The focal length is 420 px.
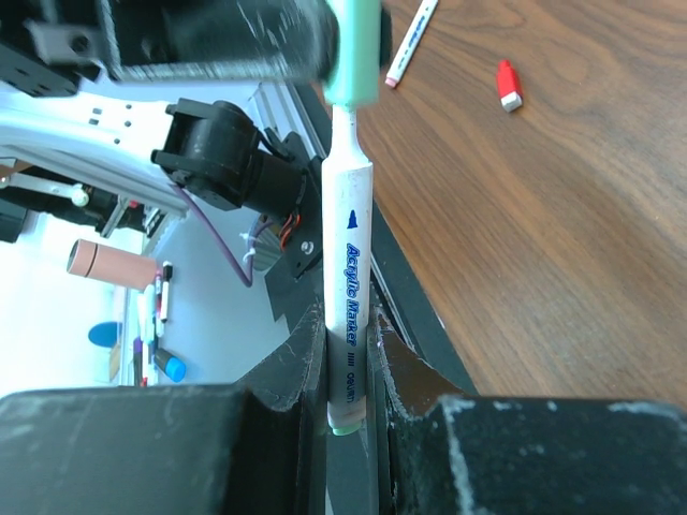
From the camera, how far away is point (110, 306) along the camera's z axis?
238.2 centimetres

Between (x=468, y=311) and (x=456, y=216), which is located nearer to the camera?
(x=468, y=311)

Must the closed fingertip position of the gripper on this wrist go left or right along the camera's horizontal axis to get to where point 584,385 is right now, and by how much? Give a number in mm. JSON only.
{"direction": "right", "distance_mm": 124}

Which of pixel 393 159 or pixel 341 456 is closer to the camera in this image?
pixel 341 456

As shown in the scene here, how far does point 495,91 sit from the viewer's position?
12.63 inches

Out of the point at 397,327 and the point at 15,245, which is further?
the point at 15,245

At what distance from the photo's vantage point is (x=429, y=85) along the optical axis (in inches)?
14.91

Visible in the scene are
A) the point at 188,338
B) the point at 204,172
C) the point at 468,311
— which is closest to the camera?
the point at 468,311

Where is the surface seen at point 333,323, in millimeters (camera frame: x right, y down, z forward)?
(-5, 16, 117)

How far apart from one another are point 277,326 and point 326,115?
0.25 meters

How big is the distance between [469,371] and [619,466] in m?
0.26

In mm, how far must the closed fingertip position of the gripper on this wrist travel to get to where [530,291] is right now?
154

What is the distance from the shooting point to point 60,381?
2.02m

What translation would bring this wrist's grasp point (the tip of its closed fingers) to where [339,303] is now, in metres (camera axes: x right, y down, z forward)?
(-0.002, -0.007, -0.035)

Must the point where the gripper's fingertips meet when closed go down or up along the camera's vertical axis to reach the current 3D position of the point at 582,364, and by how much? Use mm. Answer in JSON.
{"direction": "down", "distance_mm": 36}

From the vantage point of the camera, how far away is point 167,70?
0.12 meters

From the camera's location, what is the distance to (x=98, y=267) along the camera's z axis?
0.71 meters

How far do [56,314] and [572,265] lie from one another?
2596 millimetres

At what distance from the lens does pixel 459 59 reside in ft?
1.18

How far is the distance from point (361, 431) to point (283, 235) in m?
0.23

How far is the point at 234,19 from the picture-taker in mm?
107

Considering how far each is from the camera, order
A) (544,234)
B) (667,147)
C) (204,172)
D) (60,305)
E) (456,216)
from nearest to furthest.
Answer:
(667,147) < (544,234) < (456,216) < (204,172) < (60,305)

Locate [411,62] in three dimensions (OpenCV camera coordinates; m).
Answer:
(0.058, -0.195, 0.407)

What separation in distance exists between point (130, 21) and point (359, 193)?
8.9 centimetres

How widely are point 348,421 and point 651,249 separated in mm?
187

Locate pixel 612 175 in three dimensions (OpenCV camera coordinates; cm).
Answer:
(15.0, -5.1, 24.0)

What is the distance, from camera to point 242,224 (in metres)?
0.57
